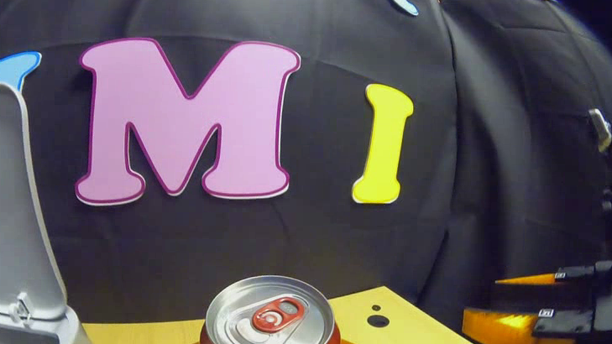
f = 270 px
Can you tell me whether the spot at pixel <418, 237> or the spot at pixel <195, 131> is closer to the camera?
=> The spot at pixel <195, 131> sits closer.
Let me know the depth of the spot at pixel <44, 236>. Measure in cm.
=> Depth: 10.2cm.
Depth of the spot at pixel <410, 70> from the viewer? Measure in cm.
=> About 58.4cm.
